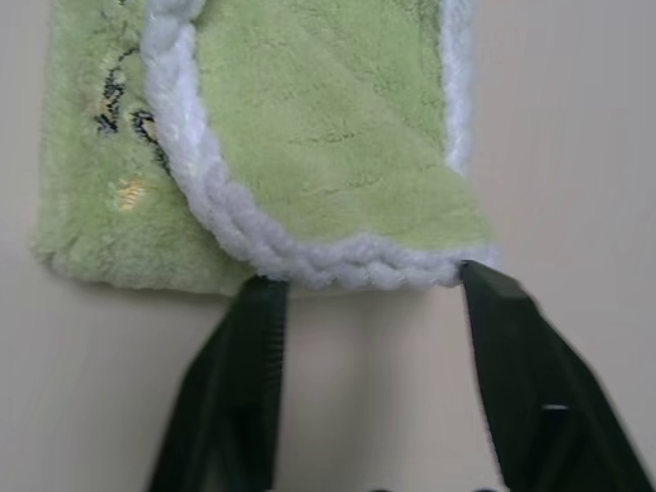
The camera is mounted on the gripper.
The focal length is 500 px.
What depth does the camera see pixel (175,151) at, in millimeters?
~125 mm
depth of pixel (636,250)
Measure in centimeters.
~21.9 cm
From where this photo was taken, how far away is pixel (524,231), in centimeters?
~20.3 cm
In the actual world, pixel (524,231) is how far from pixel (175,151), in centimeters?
~14.3 cm
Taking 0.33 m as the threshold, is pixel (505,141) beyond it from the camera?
no
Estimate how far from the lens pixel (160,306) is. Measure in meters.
~0.162 m
